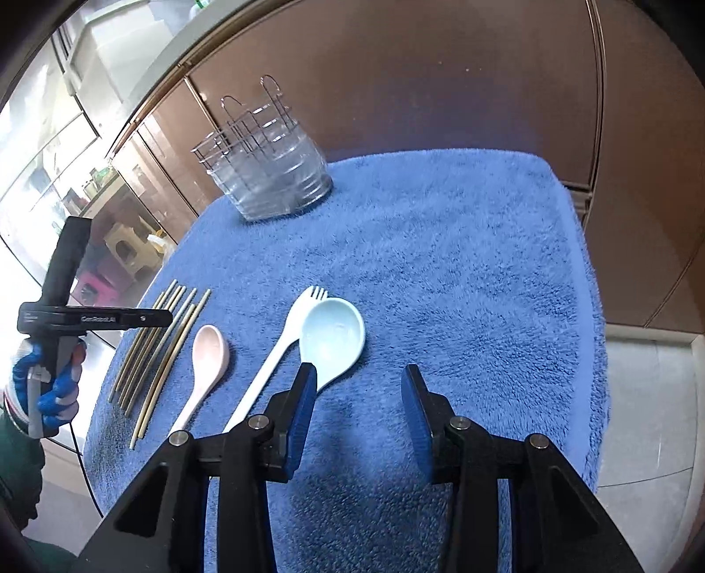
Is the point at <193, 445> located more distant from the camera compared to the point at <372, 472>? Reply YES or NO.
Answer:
NO
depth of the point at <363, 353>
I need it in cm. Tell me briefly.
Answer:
Roughly 17.8 cm.
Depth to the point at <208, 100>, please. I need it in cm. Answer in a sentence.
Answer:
It's 30.5 cm away.
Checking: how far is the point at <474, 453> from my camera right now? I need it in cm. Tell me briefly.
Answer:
6.2 cm or so.
